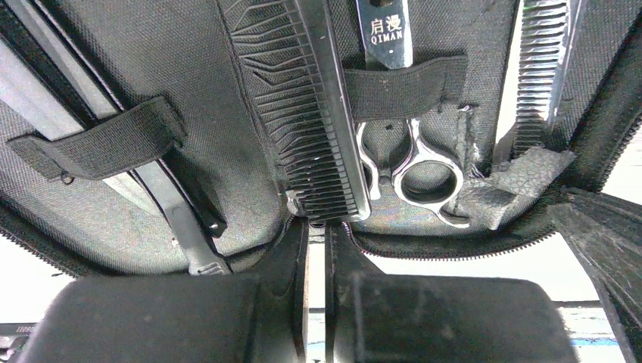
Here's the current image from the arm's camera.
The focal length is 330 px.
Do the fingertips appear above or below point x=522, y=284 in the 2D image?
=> In the 2D image, the fingertips are above point x=522, y=284.
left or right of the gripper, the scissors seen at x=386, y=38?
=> Right, judging by the image.
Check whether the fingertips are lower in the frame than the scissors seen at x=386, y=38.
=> Yes.
